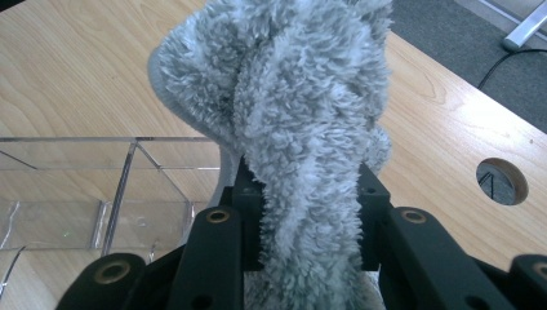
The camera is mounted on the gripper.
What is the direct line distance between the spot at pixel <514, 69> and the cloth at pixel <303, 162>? 154.9 centimeters
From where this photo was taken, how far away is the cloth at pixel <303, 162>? 7.4 centimeters
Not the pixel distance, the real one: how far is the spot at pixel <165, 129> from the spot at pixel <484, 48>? 147.0 centimeters
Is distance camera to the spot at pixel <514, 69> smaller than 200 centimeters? yep
